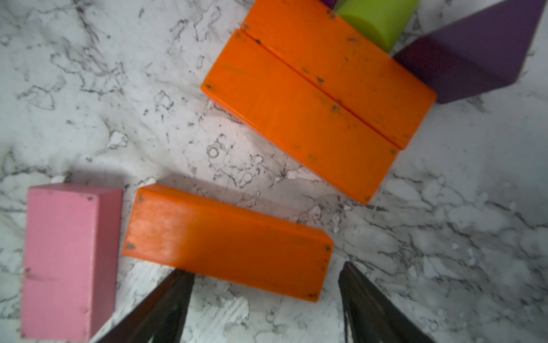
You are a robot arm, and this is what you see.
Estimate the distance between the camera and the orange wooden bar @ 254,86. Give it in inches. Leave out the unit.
3.2

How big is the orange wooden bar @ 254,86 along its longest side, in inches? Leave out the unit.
3.4

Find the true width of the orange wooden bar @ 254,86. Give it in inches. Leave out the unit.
1.1

